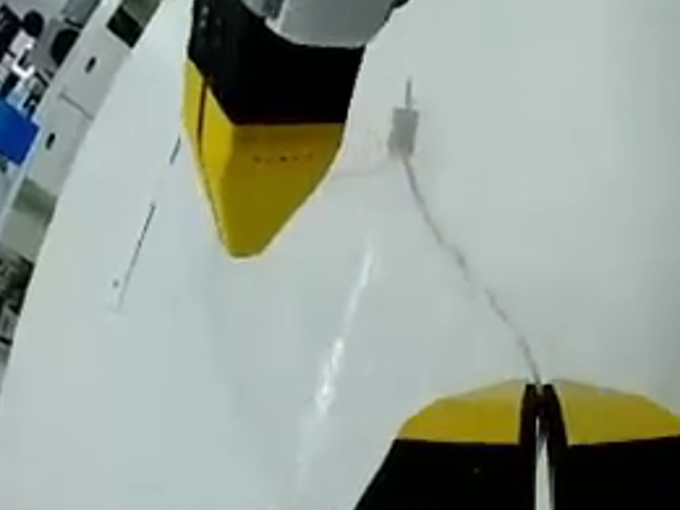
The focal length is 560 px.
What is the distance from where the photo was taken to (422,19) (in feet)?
1.26

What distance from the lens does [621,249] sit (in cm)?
20.9

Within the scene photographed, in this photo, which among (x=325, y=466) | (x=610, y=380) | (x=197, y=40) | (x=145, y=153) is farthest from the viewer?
(x=145, y=153)

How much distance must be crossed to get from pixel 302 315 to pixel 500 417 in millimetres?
260

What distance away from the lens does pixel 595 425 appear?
0.09m

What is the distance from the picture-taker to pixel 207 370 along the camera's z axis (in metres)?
0.40

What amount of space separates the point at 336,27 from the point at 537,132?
0.20m

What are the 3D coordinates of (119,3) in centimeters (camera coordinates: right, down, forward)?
(-124.6, -116.7, 253.8)

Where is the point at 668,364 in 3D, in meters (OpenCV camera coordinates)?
(0.117, 0.047, 0.179)

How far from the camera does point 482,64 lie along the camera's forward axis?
1.034ft

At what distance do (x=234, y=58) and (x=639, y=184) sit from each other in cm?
18.8

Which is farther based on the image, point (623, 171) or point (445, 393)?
point (445, 393)

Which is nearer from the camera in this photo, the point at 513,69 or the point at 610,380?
the point at 610,380

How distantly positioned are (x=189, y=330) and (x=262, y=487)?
6.47 inches

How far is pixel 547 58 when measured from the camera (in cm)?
27.7

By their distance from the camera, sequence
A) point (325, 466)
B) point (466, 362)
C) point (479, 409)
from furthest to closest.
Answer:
1. point (325, 466)
2. point (466, 362)
3. point (479, 409)

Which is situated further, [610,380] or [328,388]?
[328,388]

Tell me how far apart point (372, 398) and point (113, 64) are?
2602mm

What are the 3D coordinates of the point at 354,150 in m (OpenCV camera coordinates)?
(0.009, -0.070, 0.373)

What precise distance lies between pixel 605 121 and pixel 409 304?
0.14 meters

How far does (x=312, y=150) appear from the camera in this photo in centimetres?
11.7

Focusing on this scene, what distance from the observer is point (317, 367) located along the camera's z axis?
318 mm

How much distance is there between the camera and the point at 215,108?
0.11 meters
